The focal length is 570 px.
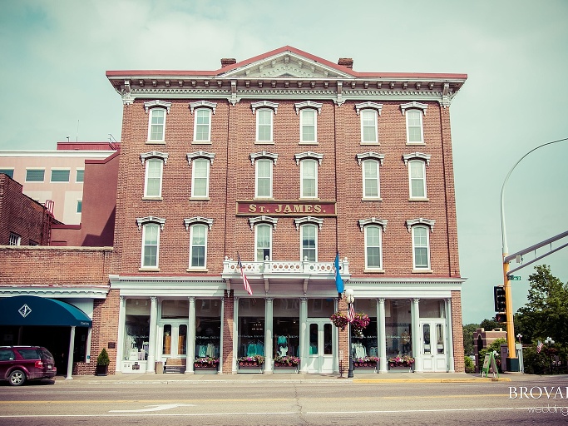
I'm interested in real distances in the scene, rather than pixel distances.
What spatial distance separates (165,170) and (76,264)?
666cm

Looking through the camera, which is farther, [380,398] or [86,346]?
[86,346]

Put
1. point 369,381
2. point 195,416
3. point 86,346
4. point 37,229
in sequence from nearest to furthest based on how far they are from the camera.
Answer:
point 195,416
point 369,381
point 86,346
point 37,229

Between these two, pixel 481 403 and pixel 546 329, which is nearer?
pixel 481 403

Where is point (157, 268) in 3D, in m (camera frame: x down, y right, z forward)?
(2.85, -6.51, 29.31)

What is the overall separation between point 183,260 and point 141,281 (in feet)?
7.62

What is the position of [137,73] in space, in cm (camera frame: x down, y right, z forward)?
(-748, -786, 3054)

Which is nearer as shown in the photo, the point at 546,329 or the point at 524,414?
the point at 524,414

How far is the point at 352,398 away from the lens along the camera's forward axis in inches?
612

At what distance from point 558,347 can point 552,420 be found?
4610cm

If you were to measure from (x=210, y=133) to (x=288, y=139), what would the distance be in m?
4.27

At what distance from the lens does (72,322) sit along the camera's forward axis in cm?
2569

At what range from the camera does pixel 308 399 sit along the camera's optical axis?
15342mm

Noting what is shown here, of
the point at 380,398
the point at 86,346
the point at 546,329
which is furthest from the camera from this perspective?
the point at 546,329

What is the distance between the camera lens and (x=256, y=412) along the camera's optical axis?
42.4 feet

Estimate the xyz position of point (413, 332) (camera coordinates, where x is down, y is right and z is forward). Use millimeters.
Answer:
(6129, 6666, 29163)

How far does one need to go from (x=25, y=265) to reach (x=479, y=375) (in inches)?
902

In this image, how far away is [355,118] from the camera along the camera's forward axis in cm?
3119

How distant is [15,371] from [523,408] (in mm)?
18310

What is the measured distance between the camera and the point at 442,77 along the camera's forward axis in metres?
30.7

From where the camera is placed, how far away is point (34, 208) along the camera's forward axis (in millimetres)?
33242

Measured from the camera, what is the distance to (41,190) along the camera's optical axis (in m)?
54.0

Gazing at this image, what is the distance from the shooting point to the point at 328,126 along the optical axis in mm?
31038
